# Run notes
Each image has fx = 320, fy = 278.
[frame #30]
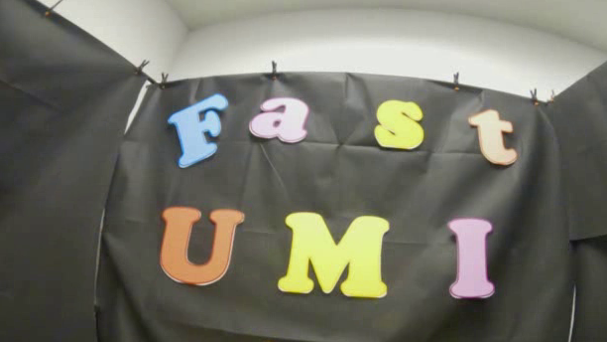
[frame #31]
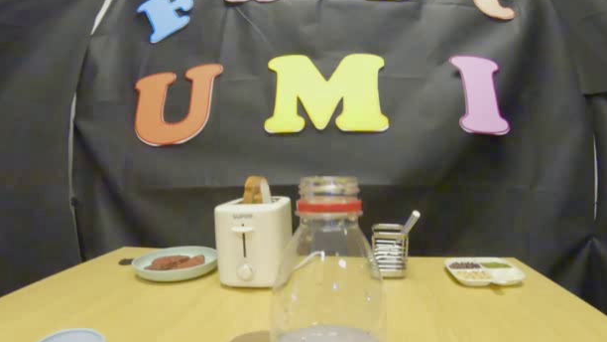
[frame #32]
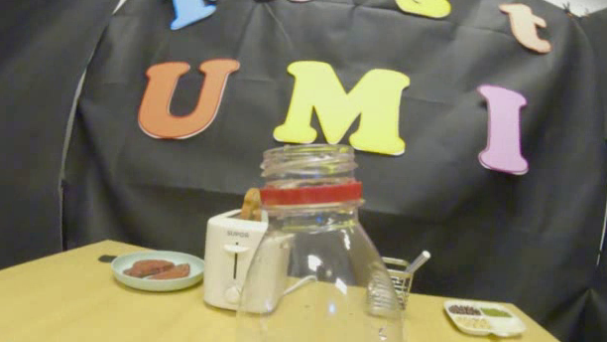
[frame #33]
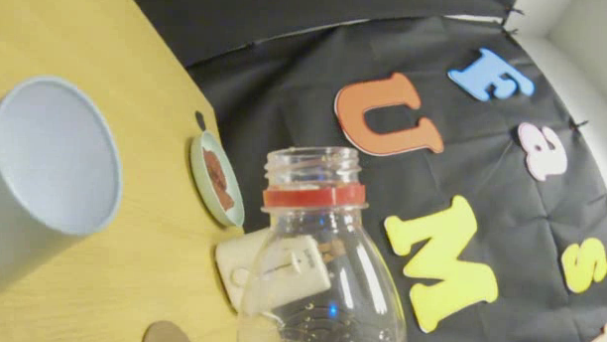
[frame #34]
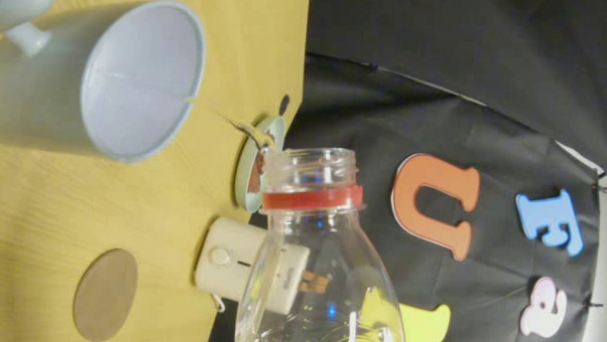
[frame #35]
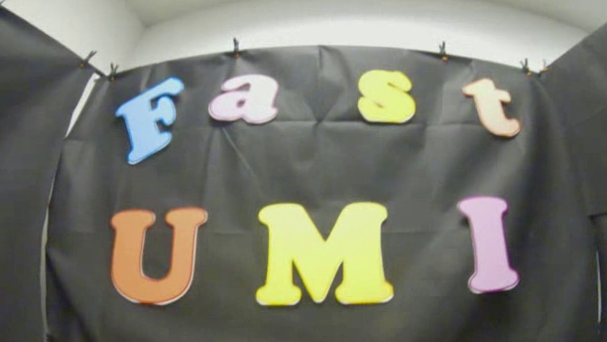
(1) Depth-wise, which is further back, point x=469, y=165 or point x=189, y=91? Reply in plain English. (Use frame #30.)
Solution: The more distant is point x=189, y=91.
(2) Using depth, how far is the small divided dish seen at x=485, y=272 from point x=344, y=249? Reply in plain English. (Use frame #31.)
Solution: Around 0.57m.
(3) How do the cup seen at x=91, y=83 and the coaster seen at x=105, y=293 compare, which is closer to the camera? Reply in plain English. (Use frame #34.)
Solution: The cup is in front.
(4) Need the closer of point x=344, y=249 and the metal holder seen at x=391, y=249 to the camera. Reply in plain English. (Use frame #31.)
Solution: point x=344, y=249
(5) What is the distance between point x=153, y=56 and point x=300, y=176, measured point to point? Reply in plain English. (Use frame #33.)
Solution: About 0.74m, straight-line.
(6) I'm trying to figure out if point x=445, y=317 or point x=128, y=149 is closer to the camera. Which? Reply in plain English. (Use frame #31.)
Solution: Looks like point x=445, y=317.
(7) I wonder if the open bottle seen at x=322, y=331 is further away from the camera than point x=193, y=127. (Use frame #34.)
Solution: no
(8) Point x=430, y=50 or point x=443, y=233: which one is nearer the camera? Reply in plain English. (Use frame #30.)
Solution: That would be point x=443, y=233.
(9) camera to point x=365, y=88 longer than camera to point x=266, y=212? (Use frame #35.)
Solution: yes
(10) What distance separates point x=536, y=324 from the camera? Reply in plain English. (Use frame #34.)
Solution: 0.80m from the camera.
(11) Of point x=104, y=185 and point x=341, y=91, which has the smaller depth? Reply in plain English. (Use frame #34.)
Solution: Looks like point x=104, y=185.
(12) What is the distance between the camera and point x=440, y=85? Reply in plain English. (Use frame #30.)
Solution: Point x=440, y=85 sits about 1.32m away.
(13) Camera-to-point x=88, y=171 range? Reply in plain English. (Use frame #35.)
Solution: That's 1.02m.
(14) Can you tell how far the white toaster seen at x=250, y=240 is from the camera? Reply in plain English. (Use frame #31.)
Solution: I'd say 0.55m.
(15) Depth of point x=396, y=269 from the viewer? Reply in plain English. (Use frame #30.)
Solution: Point x=396, y=269 sits about 0.93m away.
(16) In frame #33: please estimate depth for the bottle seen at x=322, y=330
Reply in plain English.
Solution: Depth: 0.08m.
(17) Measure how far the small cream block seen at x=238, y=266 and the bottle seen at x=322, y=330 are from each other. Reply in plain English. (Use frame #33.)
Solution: Looks like 0.40m.
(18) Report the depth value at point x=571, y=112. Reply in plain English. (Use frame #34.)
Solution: Maybe 0.93m.
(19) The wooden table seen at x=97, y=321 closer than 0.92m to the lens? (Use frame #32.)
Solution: yes
